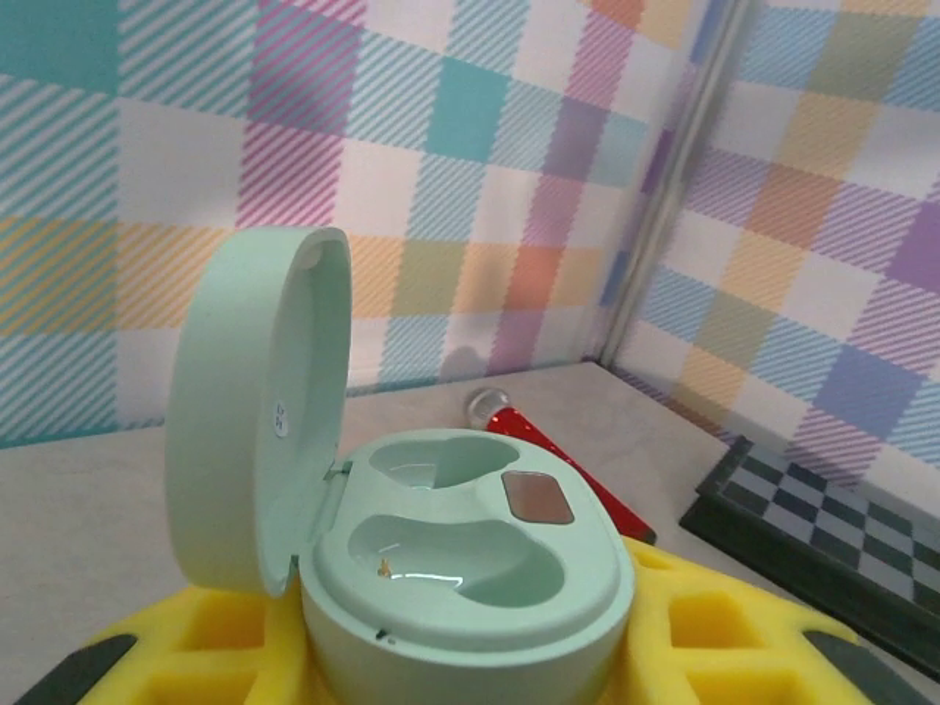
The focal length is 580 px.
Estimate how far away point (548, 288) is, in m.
0.79
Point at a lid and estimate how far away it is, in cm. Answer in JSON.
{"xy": [262, 356], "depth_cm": 5.3}
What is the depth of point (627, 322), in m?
0.91
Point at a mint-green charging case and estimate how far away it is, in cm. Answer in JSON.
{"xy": [461, 564], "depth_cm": 7.0}
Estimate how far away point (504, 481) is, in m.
0.08
